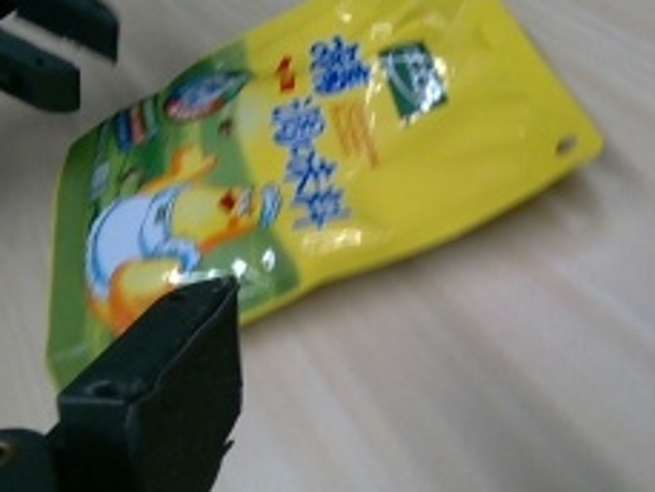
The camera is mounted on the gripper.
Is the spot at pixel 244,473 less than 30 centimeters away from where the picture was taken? Yes.
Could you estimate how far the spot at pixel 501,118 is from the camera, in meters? 0.208 meters.
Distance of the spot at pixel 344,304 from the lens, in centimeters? 20.9 centimeters.
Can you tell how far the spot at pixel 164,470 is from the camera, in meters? 0.072 meters.
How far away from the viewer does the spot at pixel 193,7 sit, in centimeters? 36.2 centimeters.
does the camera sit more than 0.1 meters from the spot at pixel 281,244 Yes.
